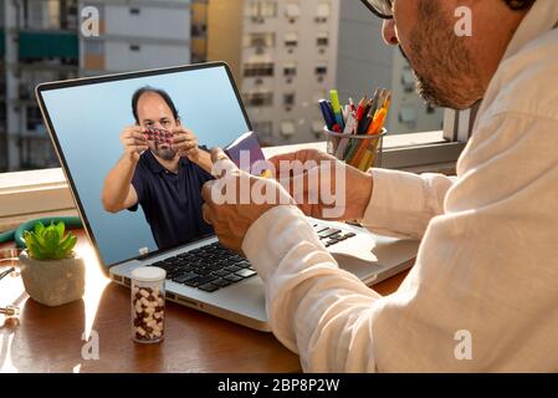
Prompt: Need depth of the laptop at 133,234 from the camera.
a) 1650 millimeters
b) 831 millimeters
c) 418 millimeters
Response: a) 1650 millimeters

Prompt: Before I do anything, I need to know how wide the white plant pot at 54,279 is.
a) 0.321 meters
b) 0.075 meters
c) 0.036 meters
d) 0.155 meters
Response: b) 0.075 meters

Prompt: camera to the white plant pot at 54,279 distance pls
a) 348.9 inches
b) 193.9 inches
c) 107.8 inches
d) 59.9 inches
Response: d) 59.9 inches

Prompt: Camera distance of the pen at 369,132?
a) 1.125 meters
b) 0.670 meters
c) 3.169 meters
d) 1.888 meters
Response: d) 1.888 meters

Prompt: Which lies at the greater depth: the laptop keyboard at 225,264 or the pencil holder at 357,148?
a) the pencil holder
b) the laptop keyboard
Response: a) the pencil holder

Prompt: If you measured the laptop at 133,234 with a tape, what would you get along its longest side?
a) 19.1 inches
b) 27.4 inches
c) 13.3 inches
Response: a) 19.1 inches

